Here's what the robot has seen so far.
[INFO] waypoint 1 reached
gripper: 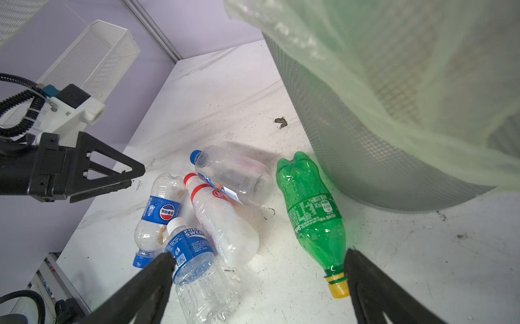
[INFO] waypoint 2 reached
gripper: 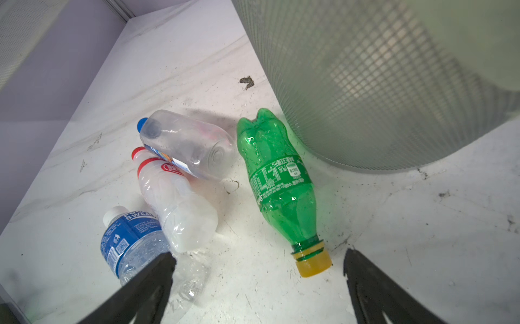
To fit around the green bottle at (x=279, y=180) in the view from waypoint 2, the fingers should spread 5.4 centimeters.
